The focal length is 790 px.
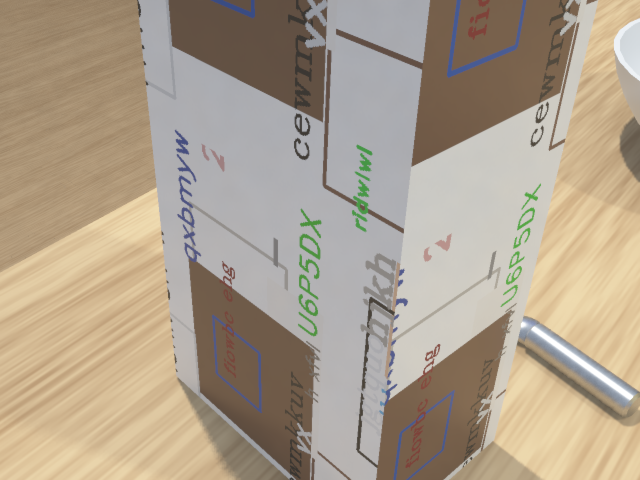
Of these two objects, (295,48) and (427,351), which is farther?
(427,351)

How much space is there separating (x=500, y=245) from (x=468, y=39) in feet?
0.221

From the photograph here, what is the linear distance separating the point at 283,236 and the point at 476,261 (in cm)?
4.9

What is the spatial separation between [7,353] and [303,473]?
12.7 cm

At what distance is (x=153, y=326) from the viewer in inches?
12.23

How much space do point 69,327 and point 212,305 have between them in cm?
9.2

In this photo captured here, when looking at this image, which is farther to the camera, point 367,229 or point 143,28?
point 143,28

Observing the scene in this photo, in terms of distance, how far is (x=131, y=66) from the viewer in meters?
2.420

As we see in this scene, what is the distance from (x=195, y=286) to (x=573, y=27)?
13.5 cm

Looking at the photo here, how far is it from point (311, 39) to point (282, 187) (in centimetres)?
4.1

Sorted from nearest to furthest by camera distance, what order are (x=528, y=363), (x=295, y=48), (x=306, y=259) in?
(x=295, y=48)
(x=306, y=259)
(x=528, y=363)

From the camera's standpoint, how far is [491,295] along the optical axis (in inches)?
8.37

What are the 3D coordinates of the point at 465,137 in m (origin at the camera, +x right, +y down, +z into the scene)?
(0.031, -0.022, 0.166)

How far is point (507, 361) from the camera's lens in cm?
24.3

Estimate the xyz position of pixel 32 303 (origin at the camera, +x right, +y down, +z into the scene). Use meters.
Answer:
(-0.117, 0.026, 0.320)

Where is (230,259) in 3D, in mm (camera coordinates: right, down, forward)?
(-26, 6, 225)

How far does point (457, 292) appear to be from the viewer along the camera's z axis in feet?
0.646

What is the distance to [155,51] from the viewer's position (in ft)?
0.692

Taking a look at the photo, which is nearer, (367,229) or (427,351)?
(367,229)

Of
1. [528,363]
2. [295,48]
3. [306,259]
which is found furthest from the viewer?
[528,363]

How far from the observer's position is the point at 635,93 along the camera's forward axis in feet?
1.278

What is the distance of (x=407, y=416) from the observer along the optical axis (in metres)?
0.209

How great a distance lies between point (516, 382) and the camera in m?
0.292
